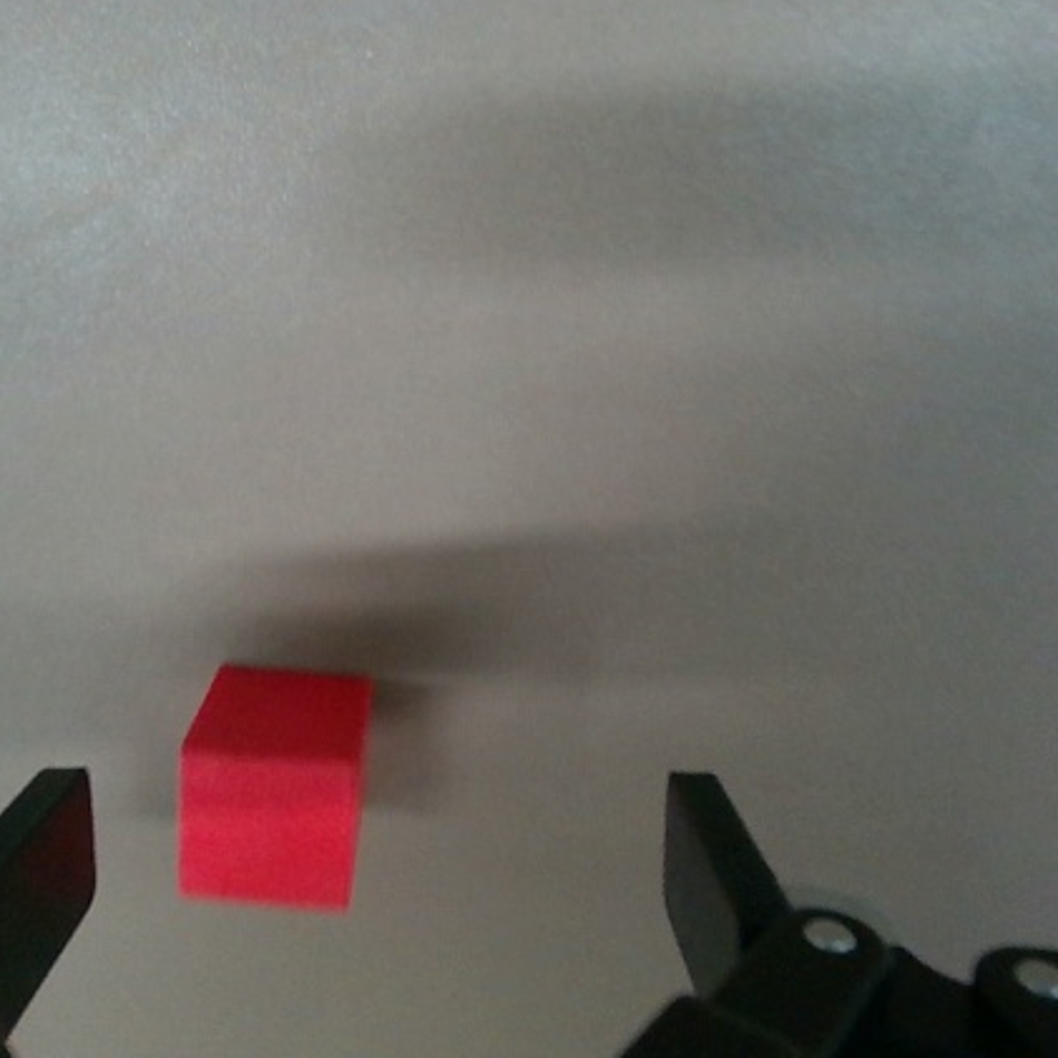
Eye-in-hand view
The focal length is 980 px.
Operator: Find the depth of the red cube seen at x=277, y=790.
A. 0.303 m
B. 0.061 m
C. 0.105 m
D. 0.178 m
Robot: D
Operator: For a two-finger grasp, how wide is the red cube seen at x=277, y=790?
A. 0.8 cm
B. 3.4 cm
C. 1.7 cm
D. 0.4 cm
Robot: B
